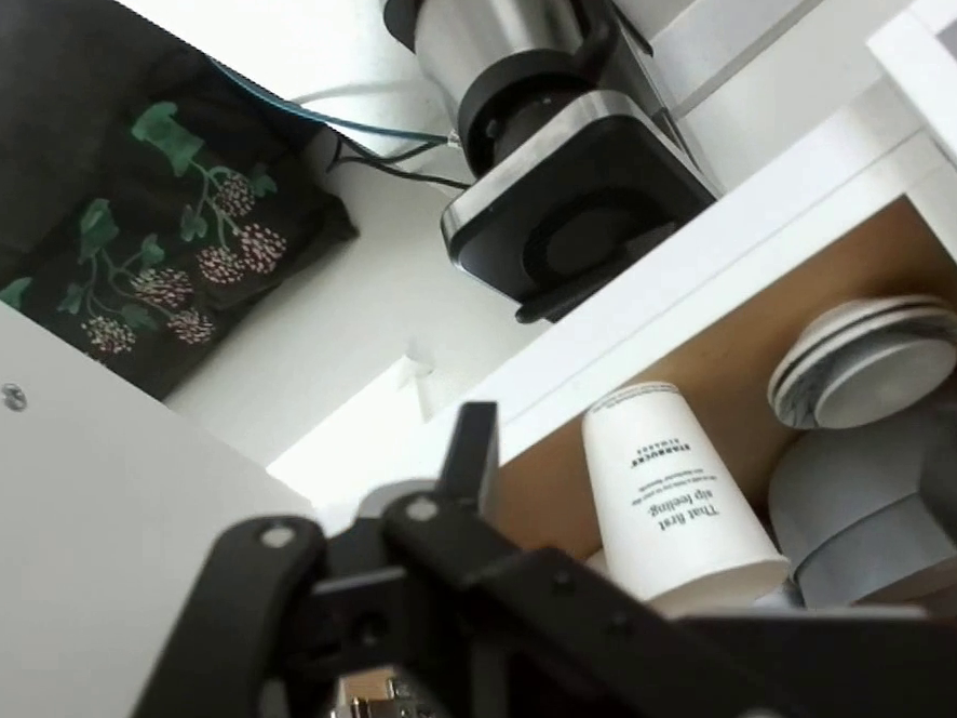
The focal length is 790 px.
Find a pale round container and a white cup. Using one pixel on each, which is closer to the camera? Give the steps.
Pale round container: pixel (833, 494), depth: about 42.7 cm
White cup: pixel (670, 489), depth: about 33.0 cm
Comparison: 33.0 < 42.7
Answer: white cup
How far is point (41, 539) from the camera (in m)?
0.262
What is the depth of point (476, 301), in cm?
101.9
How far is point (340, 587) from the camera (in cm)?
10.9
